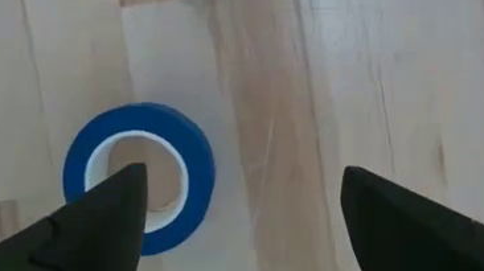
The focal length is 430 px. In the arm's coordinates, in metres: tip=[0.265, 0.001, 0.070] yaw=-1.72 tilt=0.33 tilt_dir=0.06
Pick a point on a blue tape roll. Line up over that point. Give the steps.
Blue tape roll: at (197, 168)
Going straight down, the gripper lands at: (242, 143)
Offset right in the picture: about -0.018 m
Offset up in the picture: about -0.007 m
Picture right, in the arm's axes = (cos(yaw), sin(yaw)) = (cos(-1.72), sin(-1.72)) = (-0.149, -0.989)
Picture up, in the arm's axes = (-sin(yaw), cos(yaw)) = (0.989, -0.149)
Move = offset right * picture right + offset up * picture up = -0.018 * (-0.149, -0.989) + (-0.007) * (0.989, -0.149) = (-0.004, 0.019) m
New position = tip + move = (0.265, 0.001) + (-0.004, 0.019) = (0.261, 0.020) m
Distance to move = sqrt((-0.004)^2 + 0.019^2) = 0.019 m
Lined up before moving (within 0.02 m)? 0.019 < 0.02, so yes
